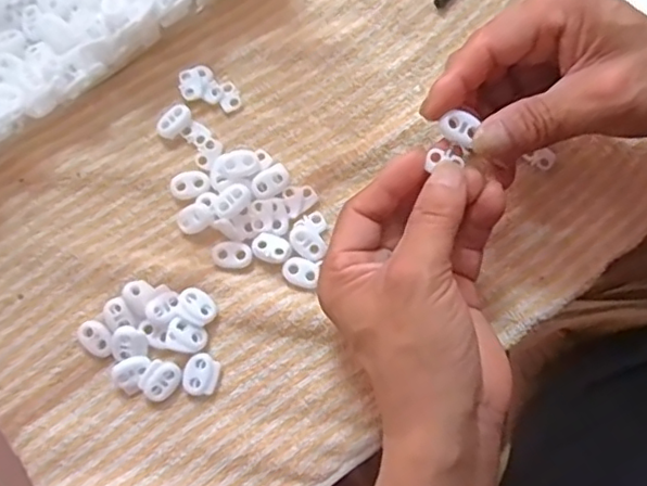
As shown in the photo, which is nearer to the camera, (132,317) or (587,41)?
(587,41)

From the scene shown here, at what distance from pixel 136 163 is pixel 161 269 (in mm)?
66

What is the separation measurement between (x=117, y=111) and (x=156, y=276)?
10.4 cm

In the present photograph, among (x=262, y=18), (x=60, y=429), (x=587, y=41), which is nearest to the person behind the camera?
(x=587, y=41)

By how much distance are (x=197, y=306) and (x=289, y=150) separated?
4.13 inches

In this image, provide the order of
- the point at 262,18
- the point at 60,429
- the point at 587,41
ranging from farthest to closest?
the point at 262,18 → the point at 60,429 → the point at 587,41

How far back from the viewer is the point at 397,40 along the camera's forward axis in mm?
380

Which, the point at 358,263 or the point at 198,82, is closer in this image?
the point at 358,263

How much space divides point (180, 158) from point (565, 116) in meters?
0.210

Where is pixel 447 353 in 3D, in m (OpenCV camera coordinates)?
(0.051, 0.045, 0.256)

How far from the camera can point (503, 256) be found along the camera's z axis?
352 mm

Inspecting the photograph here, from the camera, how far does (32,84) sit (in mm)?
350

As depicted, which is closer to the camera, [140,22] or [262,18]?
[140,22]

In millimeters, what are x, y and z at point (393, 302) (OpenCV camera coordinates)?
(30, 25, 264)

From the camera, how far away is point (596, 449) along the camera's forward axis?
34.6 cm

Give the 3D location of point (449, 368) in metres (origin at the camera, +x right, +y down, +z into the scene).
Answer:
(0.052, 0.051, 0.256)

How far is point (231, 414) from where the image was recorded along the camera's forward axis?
33.8 cm

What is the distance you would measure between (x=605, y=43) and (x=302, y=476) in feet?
0.841

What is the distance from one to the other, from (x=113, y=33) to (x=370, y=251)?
0.188 m

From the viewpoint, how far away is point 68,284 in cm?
35.5

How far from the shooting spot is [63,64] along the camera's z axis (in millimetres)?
354

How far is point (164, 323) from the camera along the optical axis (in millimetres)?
336

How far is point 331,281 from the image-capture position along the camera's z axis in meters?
0.297
